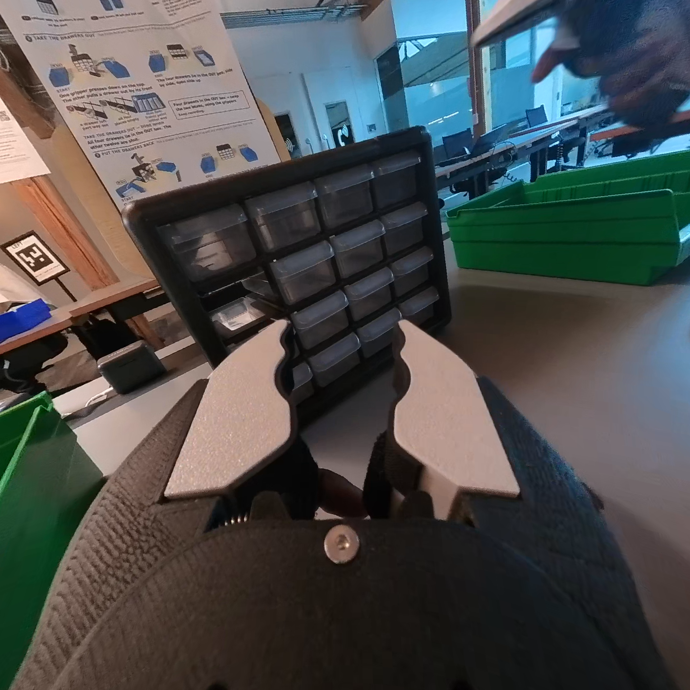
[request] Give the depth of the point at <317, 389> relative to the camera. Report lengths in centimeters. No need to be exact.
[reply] 29 cm, roughly.
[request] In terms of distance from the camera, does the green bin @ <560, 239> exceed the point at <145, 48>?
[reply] No.
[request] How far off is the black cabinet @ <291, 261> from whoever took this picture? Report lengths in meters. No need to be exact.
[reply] About 0.24 m.
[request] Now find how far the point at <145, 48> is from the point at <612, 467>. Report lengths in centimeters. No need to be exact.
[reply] Roughly 75 cm in a straight line.
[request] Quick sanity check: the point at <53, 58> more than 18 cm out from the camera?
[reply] Yes.
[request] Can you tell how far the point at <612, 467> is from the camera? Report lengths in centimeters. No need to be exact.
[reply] Depth: 18 cm.
